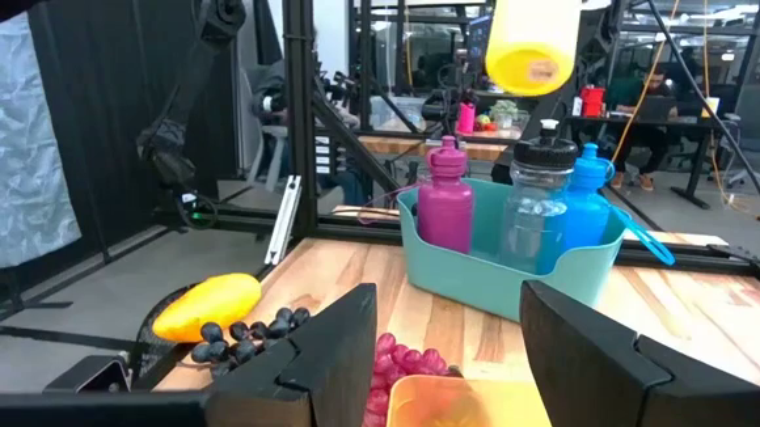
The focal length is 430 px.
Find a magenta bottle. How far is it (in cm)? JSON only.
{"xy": [446, 197], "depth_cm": 52.5}
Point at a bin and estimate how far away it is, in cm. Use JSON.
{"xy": [461, 279], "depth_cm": 51.7}
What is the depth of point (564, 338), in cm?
8.1
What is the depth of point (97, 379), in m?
0.314
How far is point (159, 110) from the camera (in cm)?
277.9
